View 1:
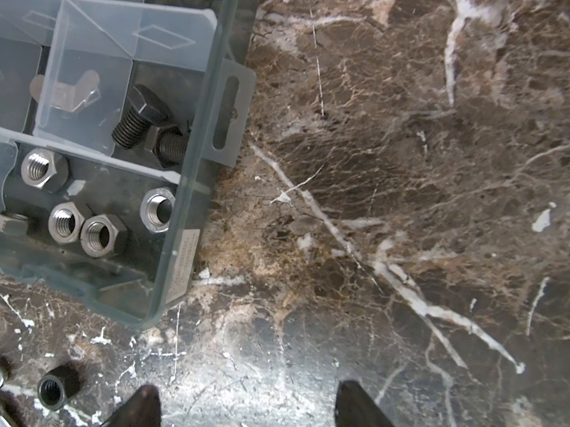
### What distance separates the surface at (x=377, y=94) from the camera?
17.6 cm

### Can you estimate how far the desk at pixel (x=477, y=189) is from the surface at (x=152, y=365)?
20.2 cm

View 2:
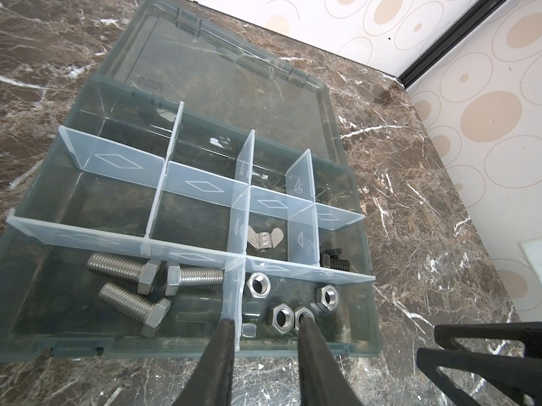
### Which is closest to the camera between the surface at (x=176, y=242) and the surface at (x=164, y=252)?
the surface at (x=164, y=252)

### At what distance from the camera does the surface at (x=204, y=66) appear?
32.2 cm

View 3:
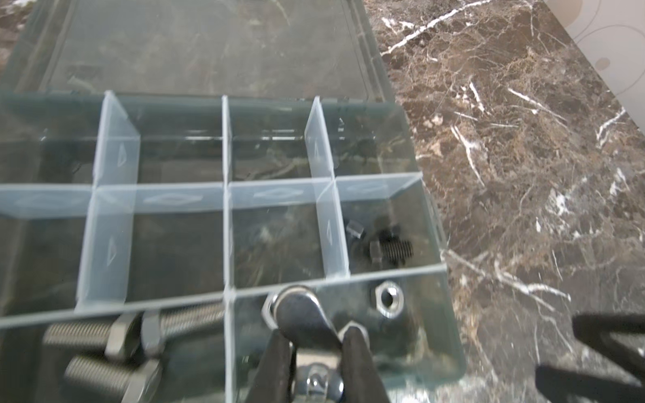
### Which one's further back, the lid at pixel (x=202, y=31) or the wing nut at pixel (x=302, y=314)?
the lid

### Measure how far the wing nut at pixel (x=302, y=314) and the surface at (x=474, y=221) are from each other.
24.7 cm

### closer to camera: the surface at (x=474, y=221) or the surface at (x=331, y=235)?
the surface at (x=331, y=235)

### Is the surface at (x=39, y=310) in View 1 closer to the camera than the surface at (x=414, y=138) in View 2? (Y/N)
Y

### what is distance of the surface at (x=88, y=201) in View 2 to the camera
19.7 cm

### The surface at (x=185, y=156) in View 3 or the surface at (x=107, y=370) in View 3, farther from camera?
the surface at (x=185, y=156) in View 3

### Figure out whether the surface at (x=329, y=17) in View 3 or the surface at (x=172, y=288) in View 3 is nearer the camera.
the surface at (x=172, y=288) in View 3

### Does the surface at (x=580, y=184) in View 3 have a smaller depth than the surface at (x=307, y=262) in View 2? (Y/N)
N

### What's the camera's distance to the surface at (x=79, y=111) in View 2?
18.0 cm

